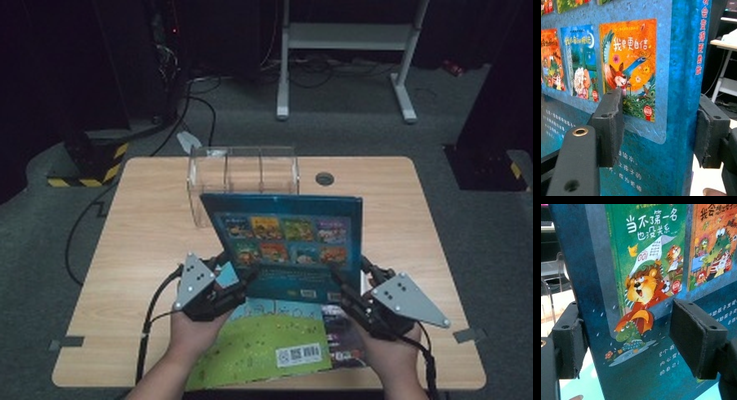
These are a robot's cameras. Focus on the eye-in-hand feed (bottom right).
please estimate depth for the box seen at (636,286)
84 millimetres.
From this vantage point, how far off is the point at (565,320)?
72 millimetres.
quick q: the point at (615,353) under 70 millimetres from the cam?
No.
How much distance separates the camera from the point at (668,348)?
122 millimetres.
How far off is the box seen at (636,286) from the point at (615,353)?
36 millimetres.
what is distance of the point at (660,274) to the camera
91 millimetres.
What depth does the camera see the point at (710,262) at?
111 millimetres.
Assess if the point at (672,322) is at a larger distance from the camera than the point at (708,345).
Yes.
